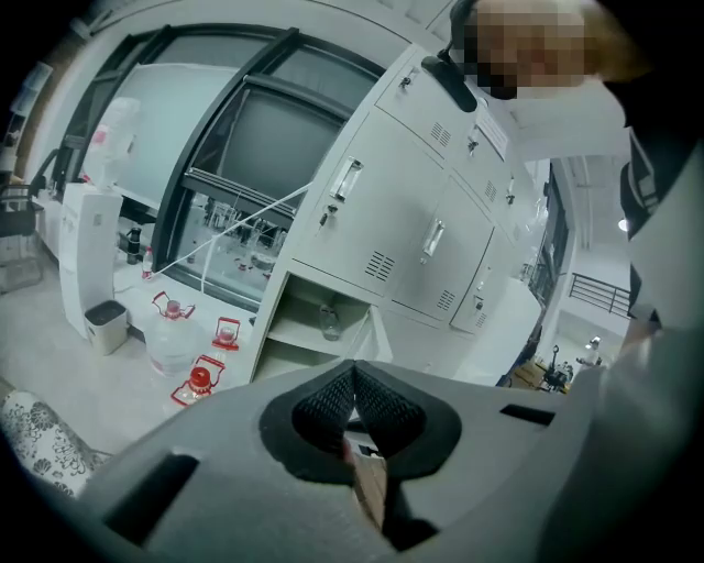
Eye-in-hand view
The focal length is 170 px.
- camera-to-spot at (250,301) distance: 108.4 centimetres
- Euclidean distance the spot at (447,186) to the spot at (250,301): 129.3 centimetres
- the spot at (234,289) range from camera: 111.4 centimetres
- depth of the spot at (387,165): 36.5 centimetres
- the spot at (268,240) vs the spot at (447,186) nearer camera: The spot at (447,186)
